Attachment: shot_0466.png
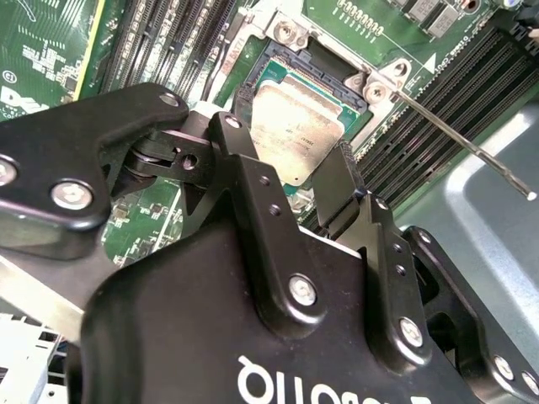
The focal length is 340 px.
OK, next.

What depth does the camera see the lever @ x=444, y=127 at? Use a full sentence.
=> The estimated depth of the lever @ x=444, y=127 from the camera is 11.8 centimetres.
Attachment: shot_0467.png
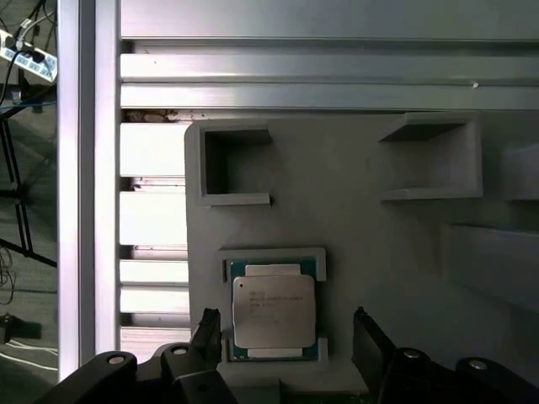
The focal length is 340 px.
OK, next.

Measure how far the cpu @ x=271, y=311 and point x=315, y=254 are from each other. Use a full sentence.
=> The real-world distance between the cpu @ x=271, y=311 and point x=315, y=254 is approximately 3.7 centimetres.
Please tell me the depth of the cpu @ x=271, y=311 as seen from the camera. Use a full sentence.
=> The cpu @ x=271, y=311 appears at a camera distance of 17.2 centimetres.
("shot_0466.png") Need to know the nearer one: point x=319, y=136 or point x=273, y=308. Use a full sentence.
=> In the comparison between point x=319, y=136 and point x=273, y=308, the closer to the camera is point x=273, y=308.
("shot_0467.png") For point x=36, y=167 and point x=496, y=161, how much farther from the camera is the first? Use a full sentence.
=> With point x=496, y=161 set to zero depth, point x=36, y=167 sits at 86.2 centimetres.
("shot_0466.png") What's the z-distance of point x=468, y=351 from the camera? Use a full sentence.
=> Seen from the camera, point x=468, y=351 lies at a depth of 9.2 centimetres.
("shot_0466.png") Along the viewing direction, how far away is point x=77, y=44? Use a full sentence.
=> Point x=77, y=44 lies at roughly 13.2 centimetres from the camera.
